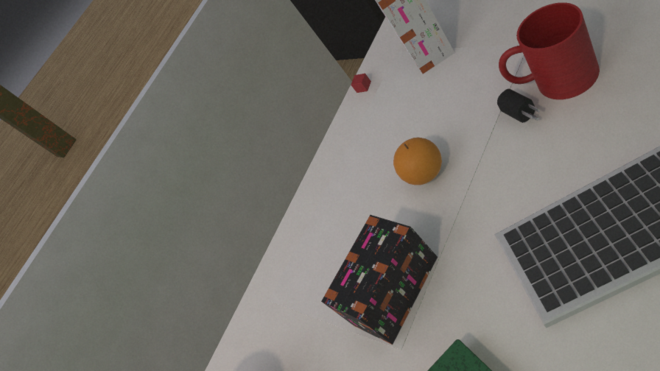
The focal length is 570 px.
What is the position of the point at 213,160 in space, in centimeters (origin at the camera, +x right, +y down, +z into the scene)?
(-25.3, -5.4, 124.1)

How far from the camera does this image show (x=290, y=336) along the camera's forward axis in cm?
79.7

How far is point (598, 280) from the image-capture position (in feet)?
1.951

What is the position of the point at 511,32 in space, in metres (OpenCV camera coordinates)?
(0.285, -0.241, 0.893)

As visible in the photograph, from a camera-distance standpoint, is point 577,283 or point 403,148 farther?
point 403,148

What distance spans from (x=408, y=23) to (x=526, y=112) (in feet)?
0.773

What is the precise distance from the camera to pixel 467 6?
985mm

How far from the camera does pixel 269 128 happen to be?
1353mm

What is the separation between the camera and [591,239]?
62.3 cm

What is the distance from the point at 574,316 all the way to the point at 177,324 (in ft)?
2.797

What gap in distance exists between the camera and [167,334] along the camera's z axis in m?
1.190

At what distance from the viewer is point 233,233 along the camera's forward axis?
1300mm

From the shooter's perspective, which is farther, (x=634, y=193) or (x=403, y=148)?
(x=403, y=148)

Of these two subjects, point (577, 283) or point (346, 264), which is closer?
point (577, 283)

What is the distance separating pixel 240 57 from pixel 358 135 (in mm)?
452

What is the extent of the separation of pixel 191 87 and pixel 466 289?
2.448 ft

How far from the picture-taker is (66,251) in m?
1.017
